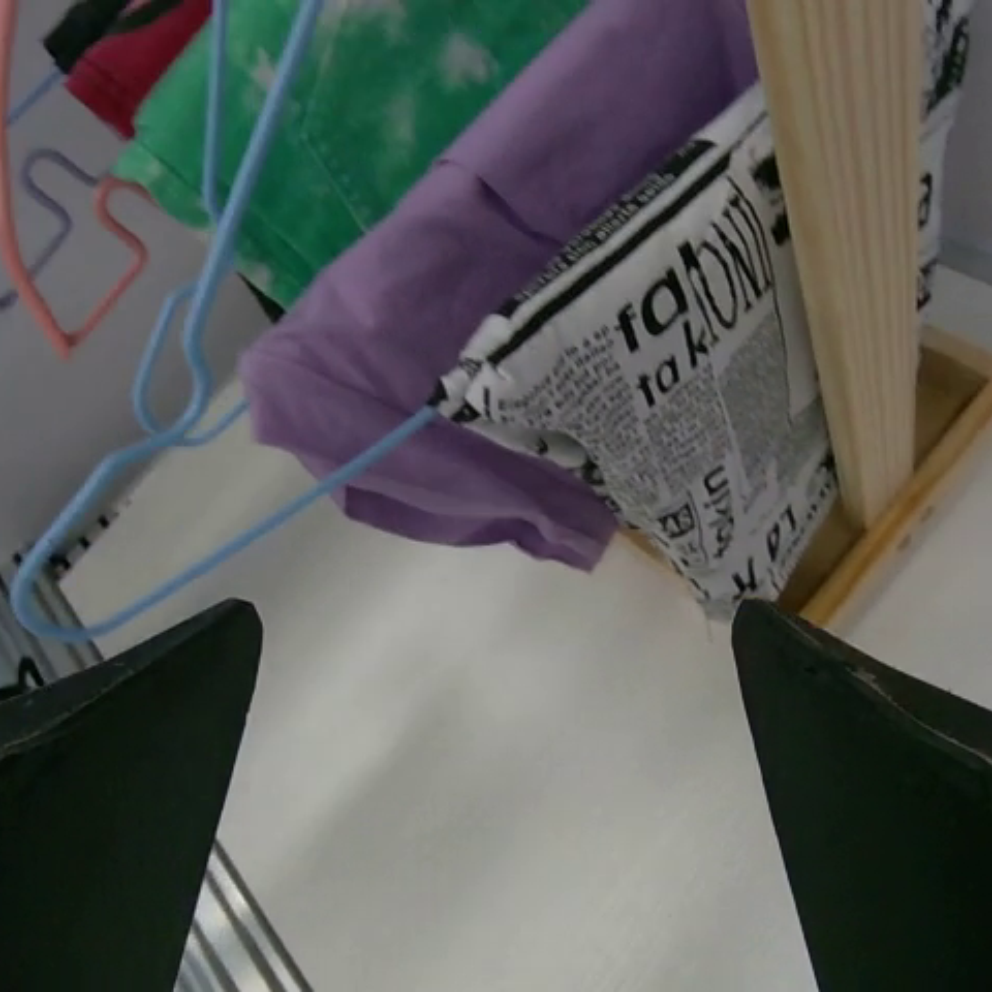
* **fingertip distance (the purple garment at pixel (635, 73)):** 246 millimetres
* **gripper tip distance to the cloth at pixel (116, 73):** 338 millimetres
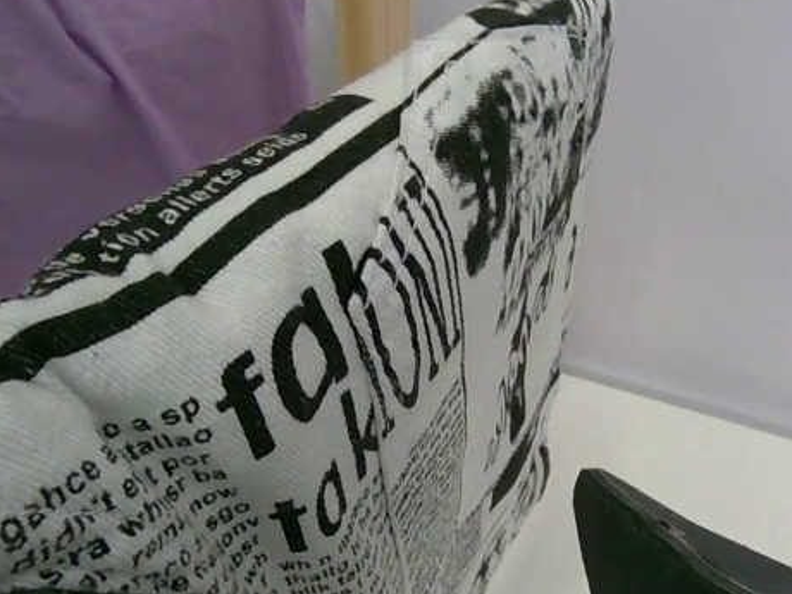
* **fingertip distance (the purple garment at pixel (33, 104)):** 232 millimetres
